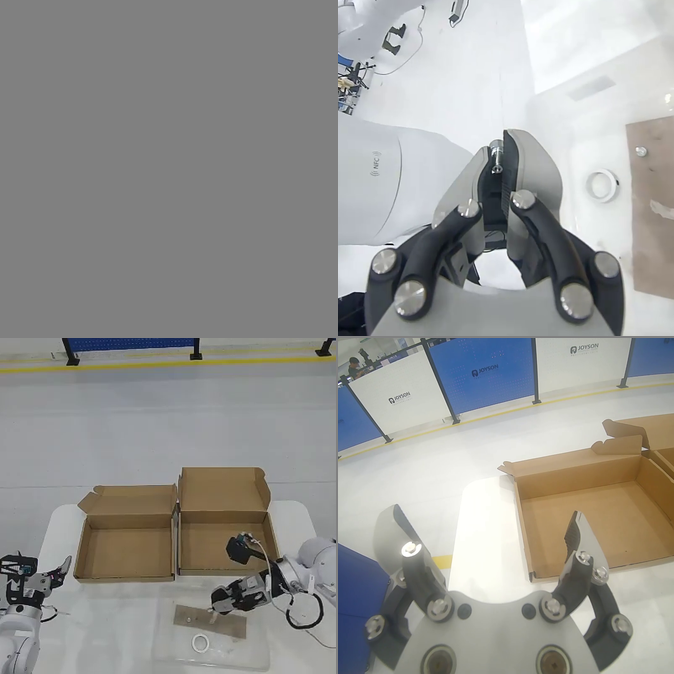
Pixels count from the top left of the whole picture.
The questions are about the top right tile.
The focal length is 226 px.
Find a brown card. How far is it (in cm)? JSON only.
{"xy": [660, 237], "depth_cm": 26.4}
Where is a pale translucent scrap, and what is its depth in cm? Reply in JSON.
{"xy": [672, 215], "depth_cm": 26.1}
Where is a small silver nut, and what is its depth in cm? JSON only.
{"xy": [640, 151], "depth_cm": 30.0}
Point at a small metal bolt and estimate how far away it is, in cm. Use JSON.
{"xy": [495, 151], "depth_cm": 12.6}
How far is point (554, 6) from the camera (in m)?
0.465
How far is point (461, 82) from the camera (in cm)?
206.9
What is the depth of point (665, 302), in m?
0.245
